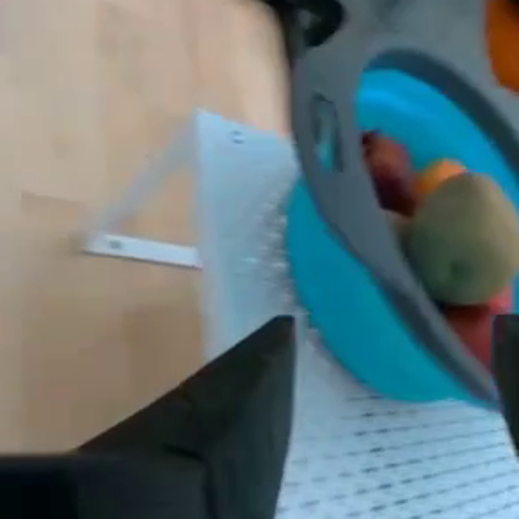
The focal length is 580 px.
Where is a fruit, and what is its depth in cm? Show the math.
Position in the image: (466, 228)
Endpoints: (431, 196), (501, 290)
Span in pixels = √((501 − 431)² + (290 − 196)²) = 117 px
Actual span ≈ 4.8 cm
Distance = focal length × actual span / span in pixels = 580 × 4.8 / 117 = 23.8 cm
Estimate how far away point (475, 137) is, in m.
0.34
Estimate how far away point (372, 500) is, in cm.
25.1
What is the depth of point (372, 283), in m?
0.21
